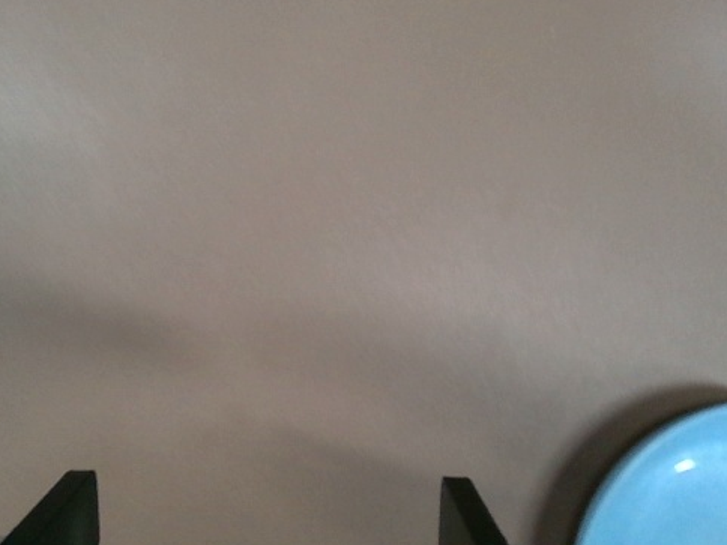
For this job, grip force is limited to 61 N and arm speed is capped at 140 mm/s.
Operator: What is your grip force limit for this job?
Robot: 61 N
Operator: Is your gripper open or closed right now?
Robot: It's open
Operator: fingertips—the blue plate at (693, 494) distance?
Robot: about 28.7 cm
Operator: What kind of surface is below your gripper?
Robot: A plain, smooth greyish-beige surface
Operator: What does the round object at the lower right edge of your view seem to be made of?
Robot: It looks like glazed ceramic or glossy plastic, judging by its shiny surface.
